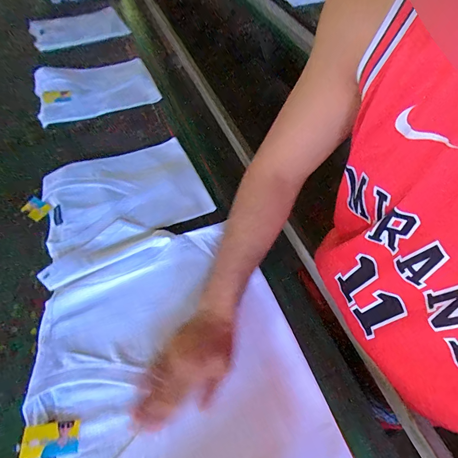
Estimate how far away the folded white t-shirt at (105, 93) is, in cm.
88.7
